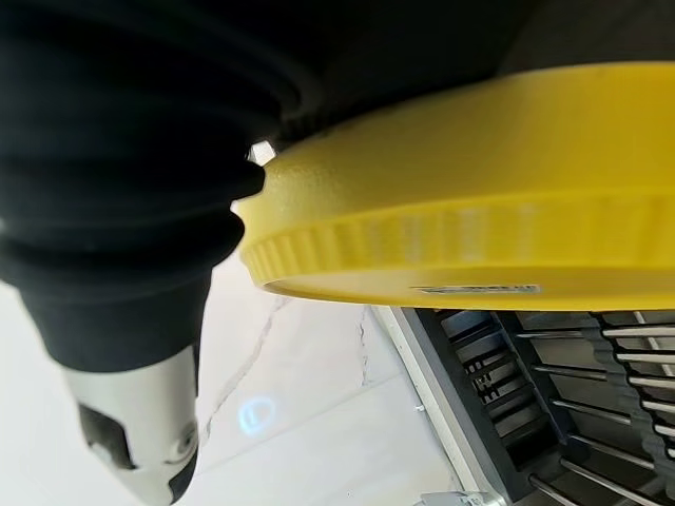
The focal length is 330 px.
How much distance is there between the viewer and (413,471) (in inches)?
17.01

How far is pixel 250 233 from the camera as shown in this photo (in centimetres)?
9.8

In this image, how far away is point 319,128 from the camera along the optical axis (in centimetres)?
7.9

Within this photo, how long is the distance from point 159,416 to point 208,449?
391 mm

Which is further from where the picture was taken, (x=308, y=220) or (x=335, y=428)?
(x=335, y=428)

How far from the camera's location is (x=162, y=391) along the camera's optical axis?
0.079 metres

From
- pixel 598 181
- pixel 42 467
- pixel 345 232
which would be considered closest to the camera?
pixel 598 181

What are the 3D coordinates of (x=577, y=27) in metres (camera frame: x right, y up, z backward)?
(0.048, 0.046, -0.062)

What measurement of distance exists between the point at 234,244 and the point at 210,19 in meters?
0.038

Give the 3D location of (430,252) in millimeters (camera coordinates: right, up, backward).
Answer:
(21, 3, -64)

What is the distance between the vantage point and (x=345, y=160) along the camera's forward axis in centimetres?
7.1

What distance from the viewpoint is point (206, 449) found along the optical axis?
0.414 metres

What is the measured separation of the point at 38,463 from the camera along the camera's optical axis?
36.1 centimetres

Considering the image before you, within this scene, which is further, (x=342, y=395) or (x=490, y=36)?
(x=342, y=395)

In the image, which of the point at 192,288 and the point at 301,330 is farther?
the point at 301,330

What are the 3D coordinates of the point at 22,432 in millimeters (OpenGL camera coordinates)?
(-326, -178, -360)

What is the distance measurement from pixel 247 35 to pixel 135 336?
2.18 inches

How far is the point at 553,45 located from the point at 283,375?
1.361 feet

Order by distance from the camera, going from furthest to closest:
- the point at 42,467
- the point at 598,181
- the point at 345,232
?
the point at 42,467
the point at 345,232
the point at 598,181

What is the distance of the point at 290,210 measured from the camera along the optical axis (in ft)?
0.269

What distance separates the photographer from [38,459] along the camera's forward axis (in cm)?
36.2

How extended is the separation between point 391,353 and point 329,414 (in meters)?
0.112
